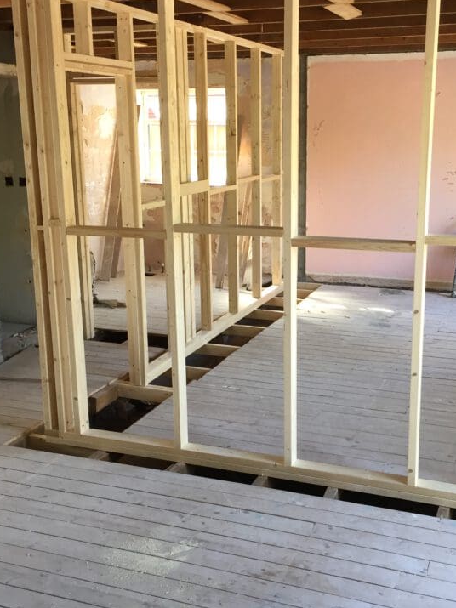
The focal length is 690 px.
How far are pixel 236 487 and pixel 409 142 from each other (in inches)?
213

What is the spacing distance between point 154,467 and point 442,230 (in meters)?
5.09

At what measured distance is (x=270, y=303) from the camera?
24.0ft

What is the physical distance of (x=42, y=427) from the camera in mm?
4261

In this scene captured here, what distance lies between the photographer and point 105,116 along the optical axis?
345 inches

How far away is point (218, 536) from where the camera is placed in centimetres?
303

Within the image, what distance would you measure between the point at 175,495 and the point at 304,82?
5969mm

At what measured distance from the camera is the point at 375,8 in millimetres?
5111

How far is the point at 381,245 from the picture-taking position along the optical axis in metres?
3.16

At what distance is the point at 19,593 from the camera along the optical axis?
8.80 feet

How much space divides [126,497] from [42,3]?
8.26 ft

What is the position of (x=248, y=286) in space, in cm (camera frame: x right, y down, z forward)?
(24, -20, 799)

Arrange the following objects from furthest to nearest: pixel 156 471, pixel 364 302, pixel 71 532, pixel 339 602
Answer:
pixel 364 302 > pixel 156 471 > pixel 71 532 > pixel 339 602

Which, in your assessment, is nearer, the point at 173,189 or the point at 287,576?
the point at 287,576

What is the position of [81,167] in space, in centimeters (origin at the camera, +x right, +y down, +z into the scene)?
(-117, -109, 553)

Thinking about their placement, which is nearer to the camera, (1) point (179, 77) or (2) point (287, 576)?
(2) point (287, 576)

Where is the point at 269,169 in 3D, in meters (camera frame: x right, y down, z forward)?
(0.49, -1.59, 8.09)

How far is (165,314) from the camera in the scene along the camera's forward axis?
6936 mm

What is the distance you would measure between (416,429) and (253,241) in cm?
399

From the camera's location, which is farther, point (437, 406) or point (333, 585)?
point (437, 406)

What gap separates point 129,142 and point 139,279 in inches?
36.4

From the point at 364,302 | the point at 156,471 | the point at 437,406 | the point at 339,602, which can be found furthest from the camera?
the point at 364,302

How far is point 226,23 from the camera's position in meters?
5.81
